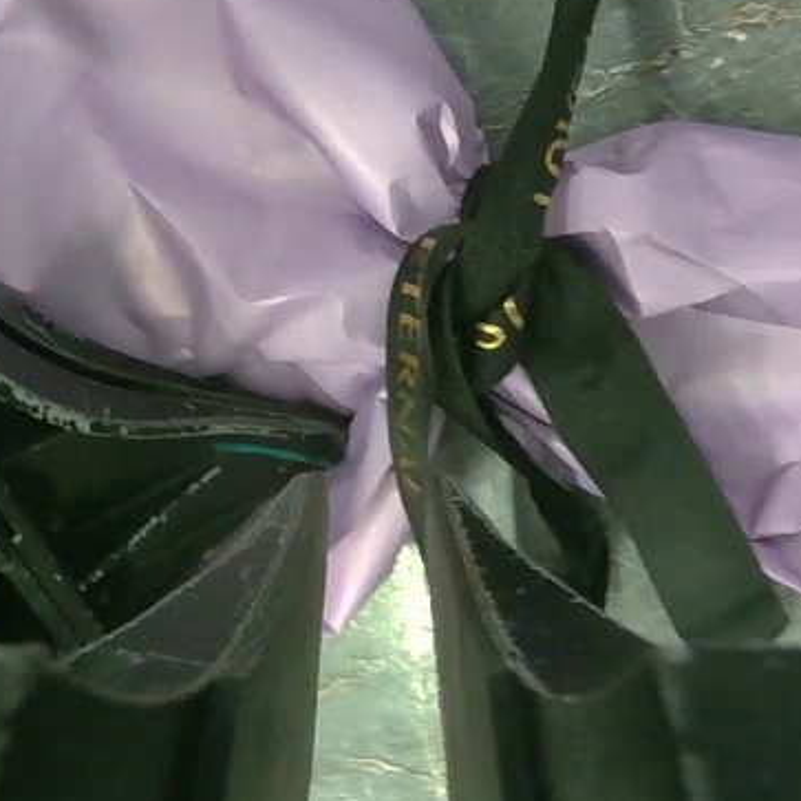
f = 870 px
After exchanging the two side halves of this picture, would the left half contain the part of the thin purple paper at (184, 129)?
no
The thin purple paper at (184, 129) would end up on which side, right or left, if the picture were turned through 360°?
left
